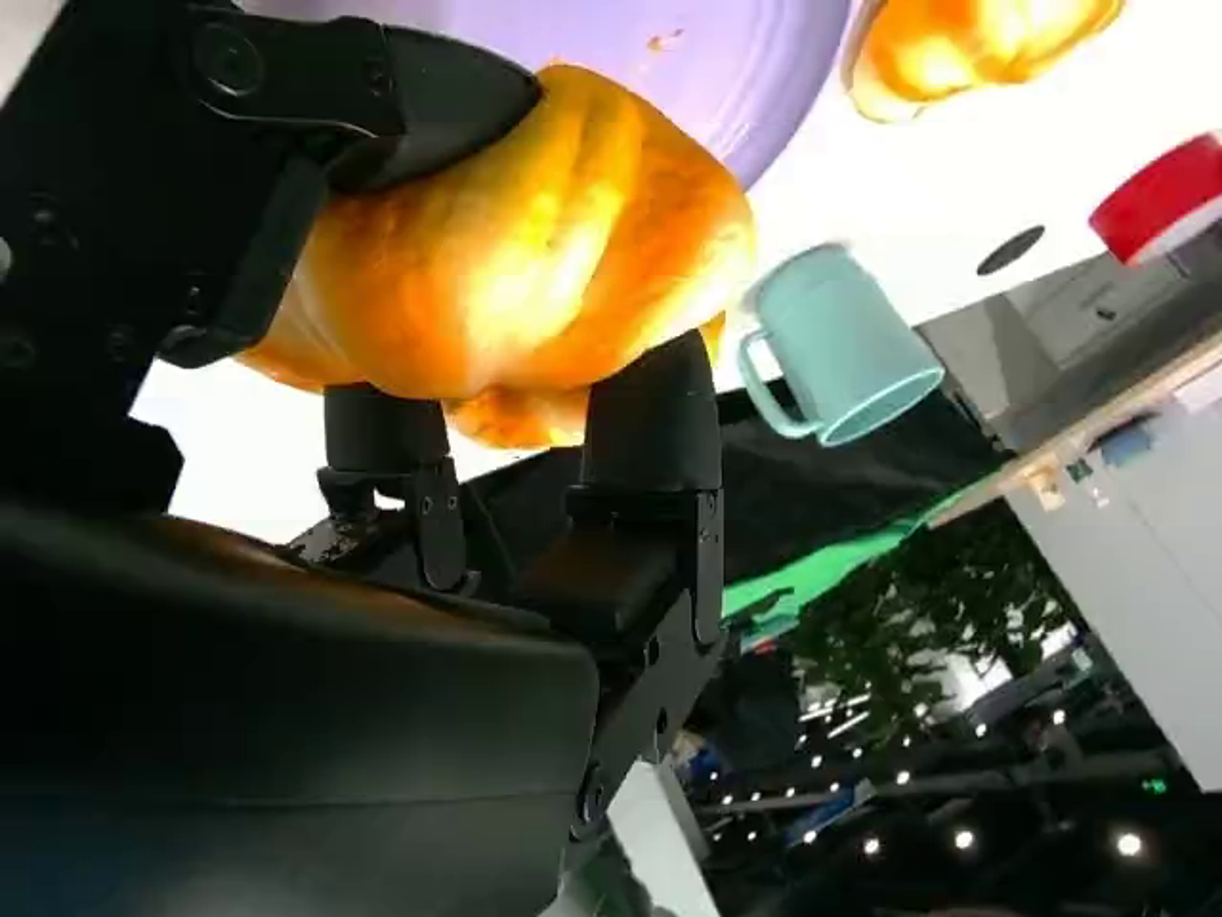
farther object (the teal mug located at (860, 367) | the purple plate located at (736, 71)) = teal mug
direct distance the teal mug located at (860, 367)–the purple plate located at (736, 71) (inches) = 8
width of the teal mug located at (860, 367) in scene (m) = 0.10
